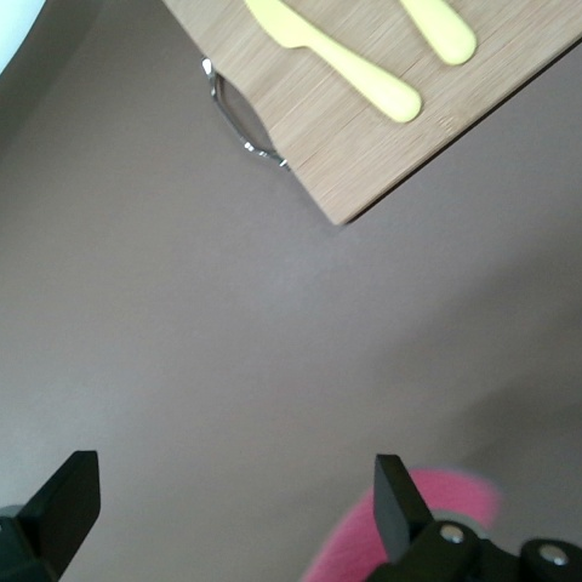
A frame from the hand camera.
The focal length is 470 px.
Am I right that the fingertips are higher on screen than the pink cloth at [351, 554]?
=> Yes.
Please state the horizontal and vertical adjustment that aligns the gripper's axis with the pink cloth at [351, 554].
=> Right: 5.9 cm and down: 11.1 cm.
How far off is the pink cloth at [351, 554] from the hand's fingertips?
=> 16.3 cm.
